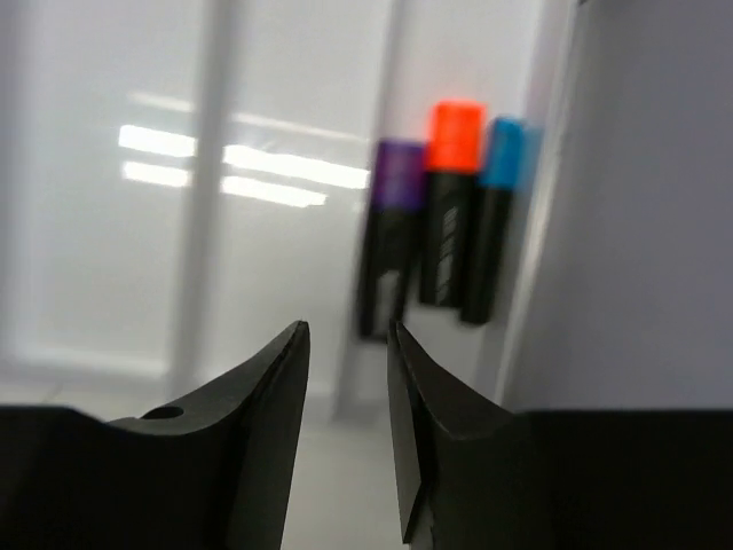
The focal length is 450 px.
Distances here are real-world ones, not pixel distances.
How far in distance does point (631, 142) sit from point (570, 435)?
216mm

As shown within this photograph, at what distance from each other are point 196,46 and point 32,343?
17.6 centimetres

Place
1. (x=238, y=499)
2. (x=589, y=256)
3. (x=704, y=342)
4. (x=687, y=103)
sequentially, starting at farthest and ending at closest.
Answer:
(x=589, y=256)
(x=687, y=103)
(x=704, y=342)
(x=238, y=499)

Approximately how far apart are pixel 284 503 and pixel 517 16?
247 mm

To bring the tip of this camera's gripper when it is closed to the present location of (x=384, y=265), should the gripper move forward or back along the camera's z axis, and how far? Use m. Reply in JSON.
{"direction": "forward", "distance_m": 0.079}

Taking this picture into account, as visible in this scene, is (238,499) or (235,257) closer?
(238,499)

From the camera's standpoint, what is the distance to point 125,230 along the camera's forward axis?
230 mm

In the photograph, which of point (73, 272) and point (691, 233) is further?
point (73, 272)

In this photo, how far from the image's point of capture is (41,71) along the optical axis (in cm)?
21.7

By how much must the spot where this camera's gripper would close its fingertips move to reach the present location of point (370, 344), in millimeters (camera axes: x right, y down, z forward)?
(8, 18, 97)

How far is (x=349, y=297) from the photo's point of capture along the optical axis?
0.243 meters

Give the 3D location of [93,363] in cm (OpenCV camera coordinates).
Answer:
(-14.7, 4.4, 23.9)

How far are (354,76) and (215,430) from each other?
0.209 m

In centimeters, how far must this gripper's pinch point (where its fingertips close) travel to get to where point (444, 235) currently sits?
9.9

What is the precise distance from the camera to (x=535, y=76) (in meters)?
0.226

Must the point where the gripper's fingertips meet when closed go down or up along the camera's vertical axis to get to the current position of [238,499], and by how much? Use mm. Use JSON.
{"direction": "down", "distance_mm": 17}

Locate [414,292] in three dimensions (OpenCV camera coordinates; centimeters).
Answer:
(2.6, 0.6, 24.5)

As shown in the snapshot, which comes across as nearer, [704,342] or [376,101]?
[704,342]

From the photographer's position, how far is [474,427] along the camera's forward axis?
0.066m

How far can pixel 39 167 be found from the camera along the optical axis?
0.732ft

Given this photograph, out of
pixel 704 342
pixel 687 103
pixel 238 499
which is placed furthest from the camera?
pixel 687 103

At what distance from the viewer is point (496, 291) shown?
0.779 ft

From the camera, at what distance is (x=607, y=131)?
8.83 inches

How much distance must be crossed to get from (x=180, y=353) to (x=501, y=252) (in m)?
0.179

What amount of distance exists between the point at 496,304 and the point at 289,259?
113 mm

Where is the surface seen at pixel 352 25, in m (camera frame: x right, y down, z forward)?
(-0.007, -0.129, 0.225)

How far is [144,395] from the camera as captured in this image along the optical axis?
244 millimetres
